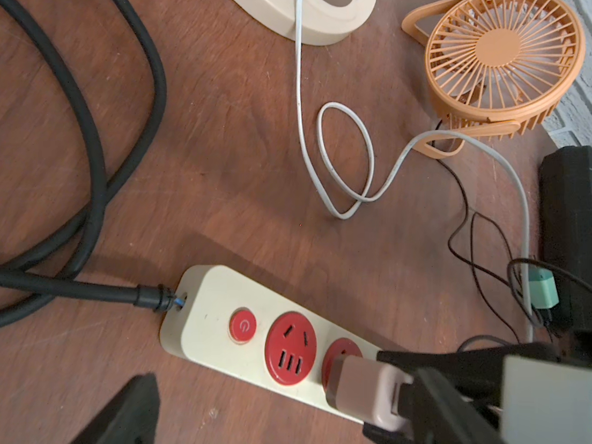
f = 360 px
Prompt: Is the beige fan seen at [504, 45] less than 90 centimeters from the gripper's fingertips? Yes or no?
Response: Yes.

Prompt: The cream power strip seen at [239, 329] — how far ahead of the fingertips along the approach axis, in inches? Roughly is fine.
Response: About 3 inches.

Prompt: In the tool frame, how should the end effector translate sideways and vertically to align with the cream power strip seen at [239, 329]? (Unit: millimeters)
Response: 24 millimeters left / 59 millimeters down.

